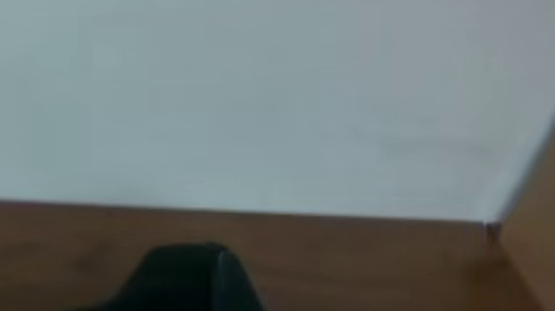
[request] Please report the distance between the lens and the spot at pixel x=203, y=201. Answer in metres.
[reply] The camera is 0.757 m from the spot at pixel x=203, y=201.
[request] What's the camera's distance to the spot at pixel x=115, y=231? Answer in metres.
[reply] The spot at pixel x=115, y=231 sits about 0.698 m away.
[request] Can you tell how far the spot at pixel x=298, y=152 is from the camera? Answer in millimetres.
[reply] The camera is 736 mm from the spot at pixel x=298, y=152.
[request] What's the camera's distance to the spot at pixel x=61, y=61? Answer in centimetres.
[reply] Approximately 58.9 cm.
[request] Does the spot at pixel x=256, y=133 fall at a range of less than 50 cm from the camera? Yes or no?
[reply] no
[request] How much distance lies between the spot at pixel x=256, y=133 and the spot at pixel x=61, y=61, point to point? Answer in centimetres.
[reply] It's about 24.4 cm.
